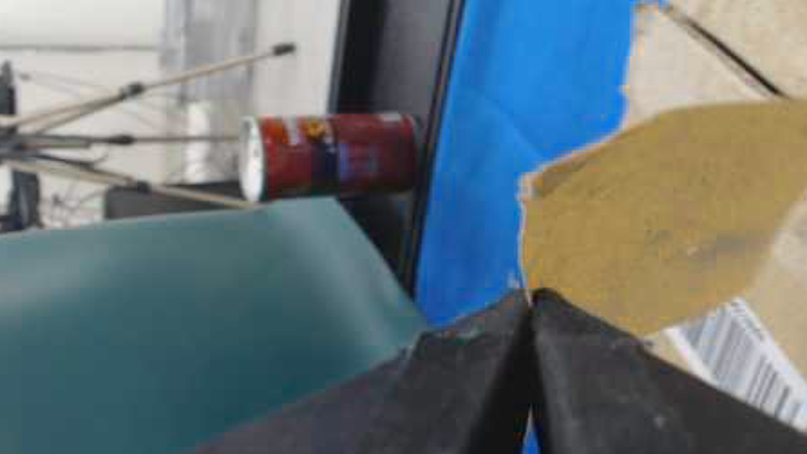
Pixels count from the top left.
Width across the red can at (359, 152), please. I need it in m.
0.029m

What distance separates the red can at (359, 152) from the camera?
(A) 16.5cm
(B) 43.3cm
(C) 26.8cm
B

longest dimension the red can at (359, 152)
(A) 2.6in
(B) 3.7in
A

